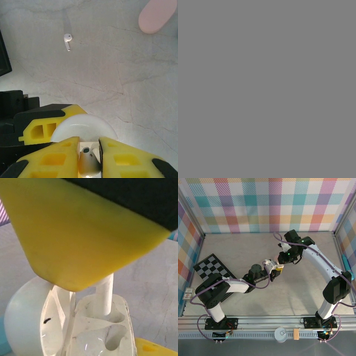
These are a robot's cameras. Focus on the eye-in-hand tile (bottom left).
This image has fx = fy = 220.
**Which is further off, the white pebble-shaped plastic charging case at (101, 355) or pixel (152, 286)? Use a full sentence.**
Of the white pebble-shaped plastic charging case at (101, 355) and pixel (152, 286), the camera is farther from pixel (152, 286).

**Pixel (102, 325) — depth (millimeters)? A rough figure will do. Tell me briefly.**
The distance from the camera to pixel (102, 325) is 71 millimeters.

**please estimate depth for pixel (114, 239)
Measure in millimeters. A rough figure will do. Use a full sentence.**
Relative to the camera, pixel (114, 239) sits at a depth of 39 millimeters.

**Give the depth of pixel (160, 253) relative to the camera. Measure in millimeters. A rough figure will do. Tell me briefly.**
The picture puts pixel (160, 253) at a depth of 481 millimeters.

**Does pixel (103, 295) sit beyond the 60 millimeters mark from the camera? Return a boolean.**
True

**Let me know whether pixel (159, 278) is farther from the camera than 700 millimeters. Return a boolean.**
False

